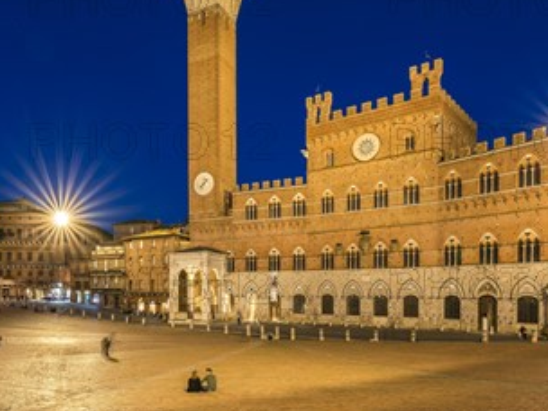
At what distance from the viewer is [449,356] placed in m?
29.0

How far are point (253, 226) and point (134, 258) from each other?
26.0 m

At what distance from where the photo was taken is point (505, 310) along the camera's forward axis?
43.3 meters

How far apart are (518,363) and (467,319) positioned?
64.0 feet

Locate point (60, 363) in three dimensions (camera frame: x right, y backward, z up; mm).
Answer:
(-8584, -23517, -6330)

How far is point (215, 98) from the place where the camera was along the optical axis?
193ft

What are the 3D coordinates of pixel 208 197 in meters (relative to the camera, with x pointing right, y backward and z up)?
(-6.66, -59.78, 0.84)

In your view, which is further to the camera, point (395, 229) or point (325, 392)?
point (395, 229)

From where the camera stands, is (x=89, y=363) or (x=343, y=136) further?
(x=343, y=136)

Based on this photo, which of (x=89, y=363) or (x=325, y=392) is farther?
(x=89, y=363)

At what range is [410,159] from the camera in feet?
161

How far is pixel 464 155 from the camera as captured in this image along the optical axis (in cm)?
4704

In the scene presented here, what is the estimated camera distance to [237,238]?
5815cm

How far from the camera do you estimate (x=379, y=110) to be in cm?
5029

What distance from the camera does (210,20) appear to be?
5993 cm

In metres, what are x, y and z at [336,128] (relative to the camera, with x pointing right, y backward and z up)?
(5.24, -52.90, 6.66)

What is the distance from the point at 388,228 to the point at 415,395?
107 ft

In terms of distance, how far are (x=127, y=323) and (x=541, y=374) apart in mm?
33079

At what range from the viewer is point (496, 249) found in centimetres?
4434

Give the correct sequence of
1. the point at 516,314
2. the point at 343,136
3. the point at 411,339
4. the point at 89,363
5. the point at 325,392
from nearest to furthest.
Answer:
the point at 325,392, the point at 89,363, the point at 411,339, the point at 516,314, the point at 343,136

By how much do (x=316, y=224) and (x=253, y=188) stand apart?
7.79m

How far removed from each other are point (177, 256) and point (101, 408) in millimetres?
41145

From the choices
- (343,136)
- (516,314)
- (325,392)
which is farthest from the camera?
(343,136)
